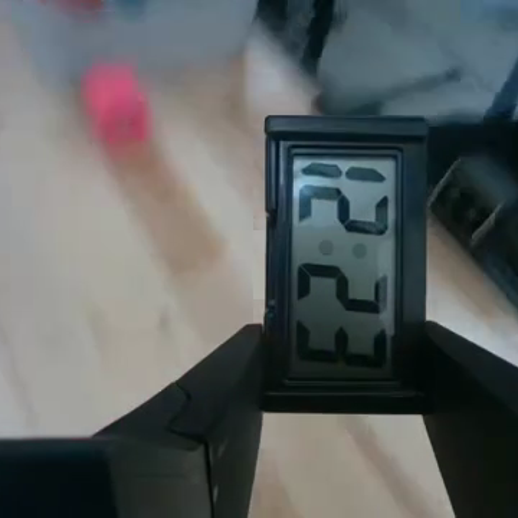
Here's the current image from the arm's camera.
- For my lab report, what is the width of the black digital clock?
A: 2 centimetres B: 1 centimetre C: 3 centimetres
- C: 3 centimetres
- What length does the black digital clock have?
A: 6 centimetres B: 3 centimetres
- A: 6 centimetres
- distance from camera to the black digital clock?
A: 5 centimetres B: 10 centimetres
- B: 10 centimetres
